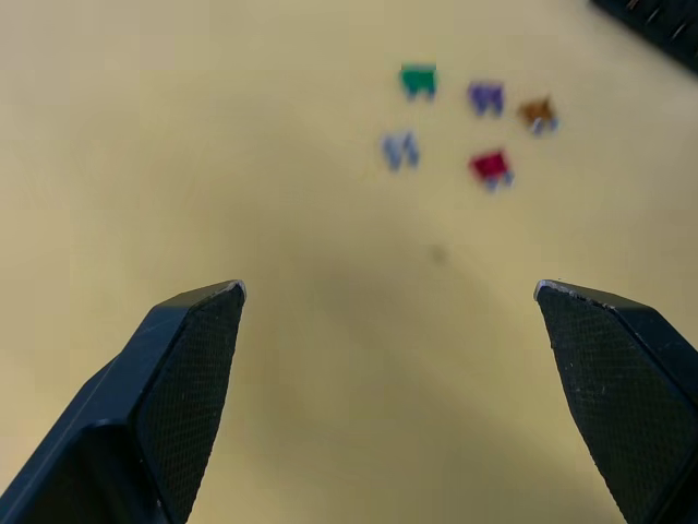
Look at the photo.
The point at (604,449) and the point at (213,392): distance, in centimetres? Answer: 7.2
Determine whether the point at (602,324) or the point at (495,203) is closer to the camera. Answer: point at (602,324)
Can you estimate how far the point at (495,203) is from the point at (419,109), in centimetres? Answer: 6.5
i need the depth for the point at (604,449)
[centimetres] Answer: 7.5
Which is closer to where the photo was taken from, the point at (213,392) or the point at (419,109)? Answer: point at (213,392)
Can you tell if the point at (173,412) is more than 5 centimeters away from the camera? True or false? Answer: true
